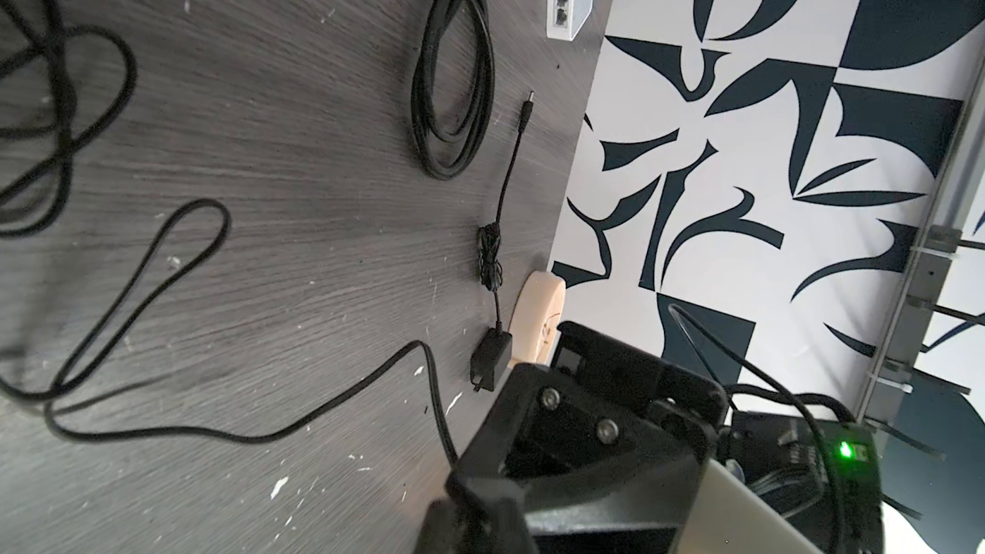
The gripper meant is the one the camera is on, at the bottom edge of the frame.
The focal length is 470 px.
- what's the side-to-side gap from the fingers to the power adapter at <492, 352>
- 2.8 cm to the right
- How far away along the pointing direction is the power adapter at <492, 352> from the gripper fingertips?
- 32.1 cm
